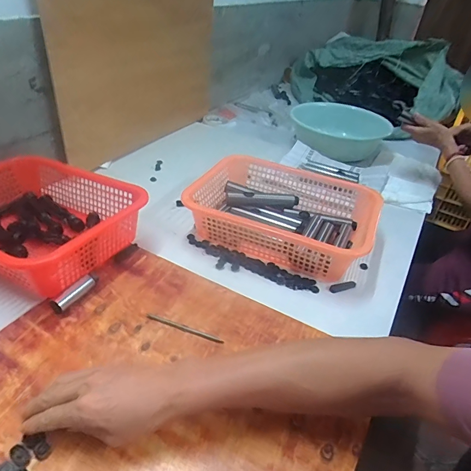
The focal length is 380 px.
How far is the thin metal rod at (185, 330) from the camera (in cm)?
52.6
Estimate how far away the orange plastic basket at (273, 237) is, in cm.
73.3
